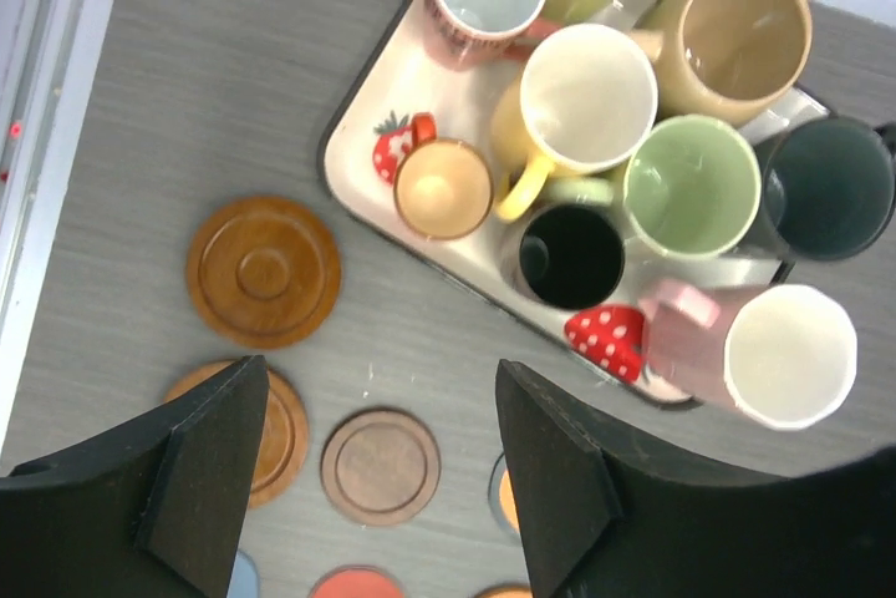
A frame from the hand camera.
* **closest to end effector among the small pink printed ceramic mug at <476, 30> and the tray at <395, 92>:** The small pink printed ceramic mug
* **Euclidean distance to the orange coaster at <263, 270> from fingertips:** 10.0 in
